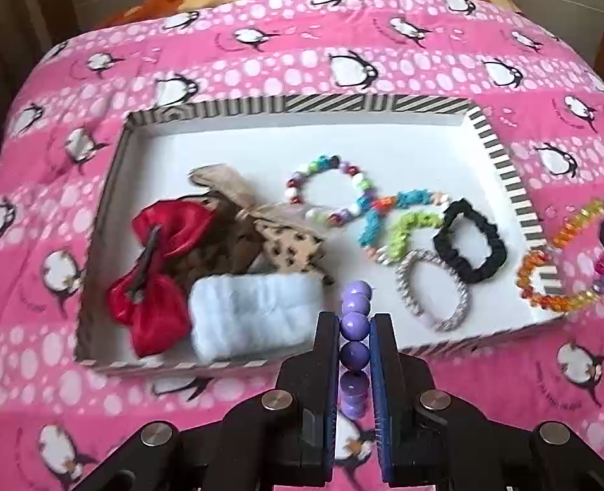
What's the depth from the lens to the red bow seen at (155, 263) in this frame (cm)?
It's about 24cm away.
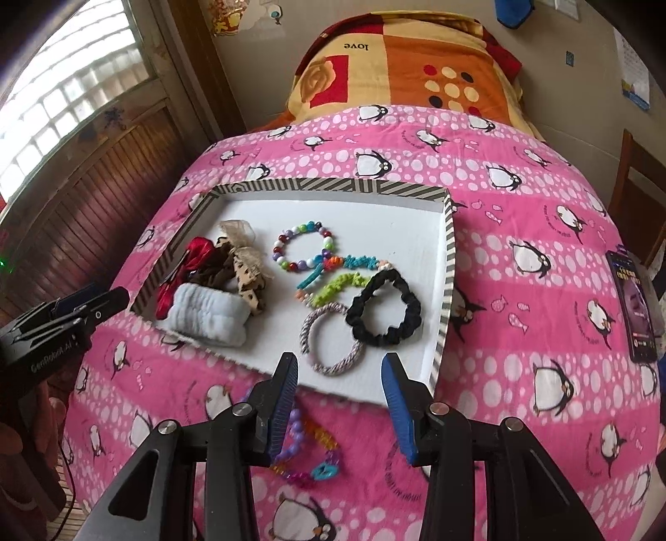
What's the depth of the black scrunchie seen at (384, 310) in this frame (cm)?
It's about 22cm away.
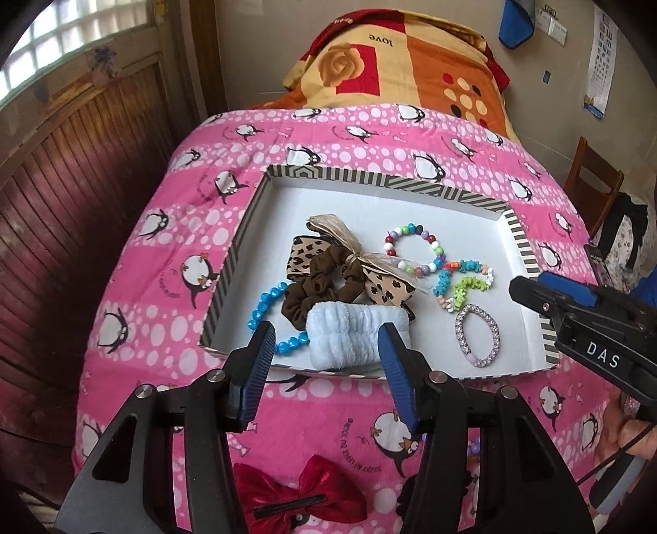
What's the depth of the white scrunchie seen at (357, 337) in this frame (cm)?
It's about 17cm away.
